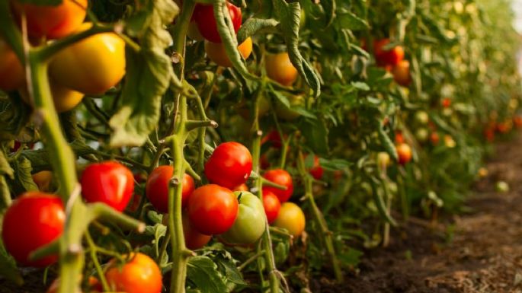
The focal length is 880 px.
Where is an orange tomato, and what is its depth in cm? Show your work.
Location: (221, 52)
Opposite edges: (206, 54), (251, 49)
Span in pixels = √((251 − 206)² + (54 − 49)²) = 45 px
Actual span ≈ 5.9 cm
Distance = focal length × actual span / span in pixels = 880 × 5.9 / 45 = 115.4 cm
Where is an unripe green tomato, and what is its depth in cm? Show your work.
Location: (247, 221)
Opposite edges: (240, 243), (254, 195)
Span in pixels = √((254 − 240)² + (243 − 195)²) = 50 px
Actual span ≈ 6.6 cm
Distance = focal length × actual span / span in pixels = 880 × 6.6 / 50 = 116.2 cm
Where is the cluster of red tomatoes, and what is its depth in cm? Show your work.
Location: (392, 61)
Opposite edges: (376, 39), (409, 83)
Span in pixels = √((409 − 376)² + (83 − 39)²) = 55 px
Actual span ≈ 11.6 cm
Distance = focal length × actual span / span in pixels = 880 × 11.6 / 55 = 185.6 cm
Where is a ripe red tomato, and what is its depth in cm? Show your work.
Location: (107, 184)
Opposite edges: (81, 176), (132, 191)
Span in pixels = √((132 − 81)² + (191 − 176)²) = 53 px
Actual span ≈ 5.5 cm
Distance = focal length × actual span / span in pixels = 880 × 5.5 / 53 = 91.3 cm
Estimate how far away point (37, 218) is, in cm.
86.7
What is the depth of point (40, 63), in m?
0.88
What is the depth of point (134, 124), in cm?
92.4
